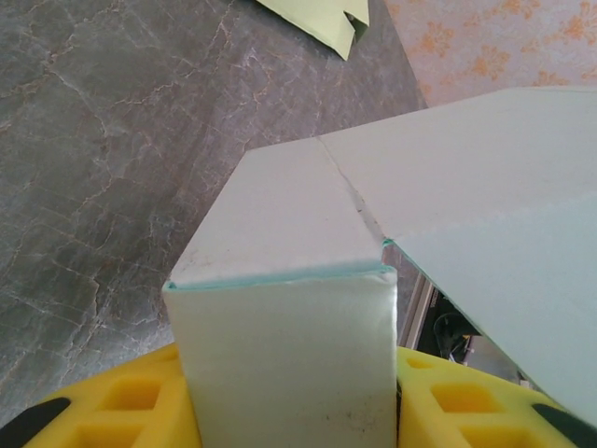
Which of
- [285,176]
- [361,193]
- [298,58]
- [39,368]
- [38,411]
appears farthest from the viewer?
[298,58]

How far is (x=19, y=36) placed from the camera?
17.9cm

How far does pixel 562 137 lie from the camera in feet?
0.30

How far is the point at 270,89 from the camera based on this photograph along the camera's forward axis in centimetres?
31.6

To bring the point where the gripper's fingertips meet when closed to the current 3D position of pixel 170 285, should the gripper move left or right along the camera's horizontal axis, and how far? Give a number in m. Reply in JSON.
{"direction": "left", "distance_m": 0.022}

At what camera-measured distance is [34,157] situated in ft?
0.58

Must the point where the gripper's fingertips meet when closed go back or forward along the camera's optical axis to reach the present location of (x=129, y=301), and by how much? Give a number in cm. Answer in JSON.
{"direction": "forward", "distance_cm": 10.7}

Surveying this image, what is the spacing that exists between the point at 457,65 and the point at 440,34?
0.187 ft

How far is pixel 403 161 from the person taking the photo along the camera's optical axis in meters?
0.10

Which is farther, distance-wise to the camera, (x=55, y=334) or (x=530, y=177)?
(x=55, y=334)

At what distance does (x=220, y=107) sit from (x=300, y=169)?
0.606 ft

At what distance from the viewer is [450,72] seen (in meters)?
0.60

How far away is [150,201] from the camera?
0.717 ft

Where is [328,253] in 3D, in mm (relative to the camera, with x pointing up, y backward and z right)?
(-5, -61, 6)

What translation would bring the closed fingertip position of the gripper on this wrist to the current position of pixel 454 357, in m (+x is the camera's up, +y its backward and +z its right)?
(-0.158, -0.435, 0.232)

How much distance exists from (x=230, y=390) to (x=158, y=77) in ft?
0.73

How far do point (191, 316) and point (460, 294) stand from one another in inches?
1.87

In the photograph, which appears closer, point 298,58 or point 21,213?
point 21,213

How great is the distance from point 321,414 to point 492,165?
0.07 metres

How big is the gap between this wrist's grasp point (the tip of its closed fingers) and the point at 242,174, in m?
0.06

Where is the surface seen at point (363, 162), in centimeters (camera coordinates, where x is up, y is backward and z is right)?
(1.7, -10.3, 2.0)

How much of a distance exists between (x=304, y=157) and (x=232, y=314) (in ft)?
0.23

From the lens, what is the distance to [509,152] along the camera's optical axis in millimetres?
90

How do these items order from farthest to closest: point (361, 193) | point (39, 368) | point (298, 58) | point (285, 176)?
point (298, 58), point (39, 368), point (285, 176), point (361, 193)

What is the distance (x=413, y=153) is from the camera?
102 mm

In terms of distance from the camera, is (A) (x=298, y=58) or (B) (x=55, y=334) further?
(A) (x=298, y=58)

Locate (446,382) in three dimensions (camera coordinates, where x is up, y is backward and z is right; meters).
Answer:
(-0.030, -0.070, 0.029)
